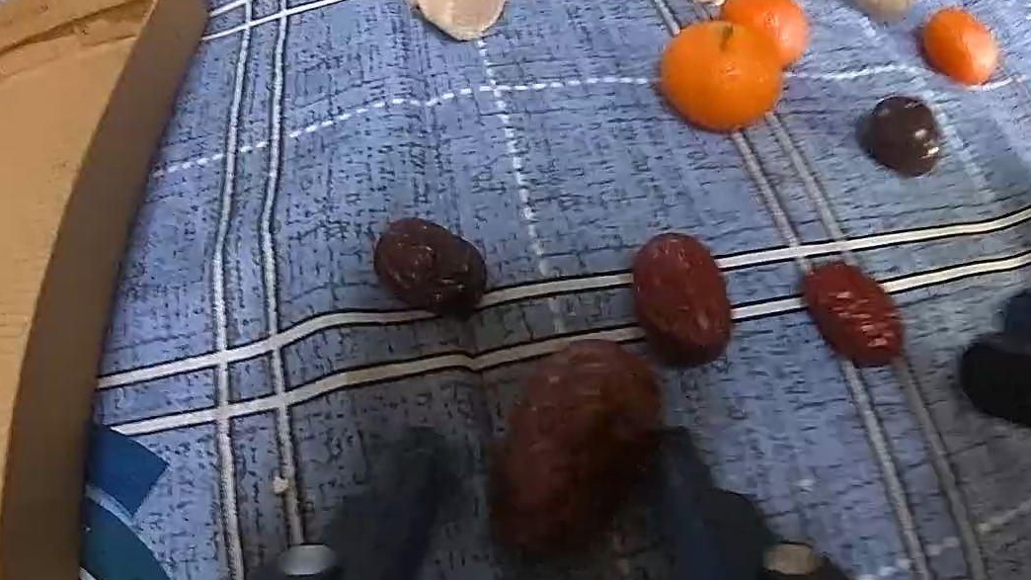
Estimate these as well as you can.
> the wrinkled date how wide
Roughly 28 mm
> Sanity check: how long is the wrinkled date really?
Roughly 44 mm
